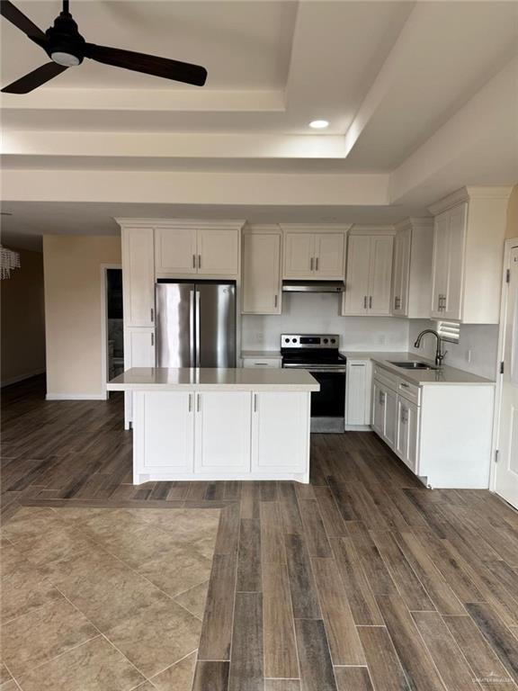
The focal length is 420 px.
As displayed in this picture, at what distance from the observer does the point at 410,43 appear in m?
1.94

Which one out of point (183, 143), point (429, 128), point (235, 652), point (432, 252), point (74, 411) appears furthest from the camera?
point (74, 411)

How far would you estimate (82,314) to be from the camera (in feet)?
21.0

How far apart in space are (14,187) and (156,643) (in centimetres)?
400

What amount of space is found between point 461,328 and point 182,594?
133 inches

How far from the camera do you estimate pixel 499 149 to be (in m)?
2.57

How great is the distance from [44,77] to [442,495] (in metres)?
3.84

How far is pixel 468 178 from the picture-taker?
10.3 feet

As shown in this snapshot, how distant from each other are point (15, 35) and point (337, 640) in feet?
11.5

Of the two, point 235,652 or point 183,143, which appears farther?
point 183,143

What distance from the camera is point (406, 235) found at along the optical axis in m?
4.83

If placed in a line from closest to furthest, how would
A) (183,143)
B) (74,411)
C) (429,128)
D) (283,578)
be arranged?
(283,578) < (429,128) < (183,143) < (74,411)

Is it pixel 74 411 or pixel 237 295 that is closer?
pixel 237 295

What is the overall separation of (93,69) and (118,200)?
56.7 inches

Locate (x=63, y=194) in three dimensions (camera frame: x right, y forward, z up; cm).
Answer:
(-185, 402, 143)

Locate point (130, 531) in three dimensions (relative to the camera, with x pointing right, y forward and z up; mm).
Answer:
(-858, 2840, -1244)

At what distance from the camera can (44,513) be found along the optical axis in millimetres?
3064

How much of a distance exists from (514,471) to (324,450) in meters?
1.77

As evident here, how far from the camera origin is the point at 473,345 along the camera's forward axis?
3.90 meters

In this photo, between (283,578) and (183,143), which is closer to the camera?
(283,578)

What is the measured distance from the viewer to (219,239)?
16.1 feet

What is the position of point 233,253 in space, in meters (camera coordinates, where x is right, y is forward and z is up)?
(-0.30, 4.91, 1.07)

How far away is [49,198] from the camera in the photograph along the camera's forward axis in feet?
13.2
